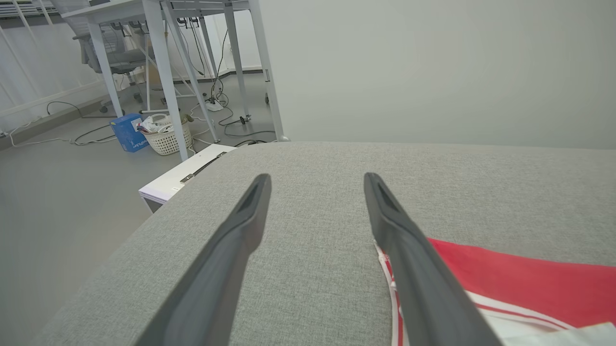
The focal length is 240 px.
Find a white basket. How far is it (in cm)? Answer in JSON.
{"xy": [163, 143], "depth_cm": 134.5}
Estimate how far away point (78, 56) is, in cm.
238.0
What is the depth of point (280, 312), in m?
0.20
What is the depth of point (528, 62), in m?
0.47
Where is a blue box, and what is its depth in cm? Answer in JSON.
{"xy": [131, 138], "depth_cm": 147.1}
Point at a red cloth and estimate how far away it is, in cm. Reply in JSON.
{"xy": [565, 290], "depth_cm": 17.4}
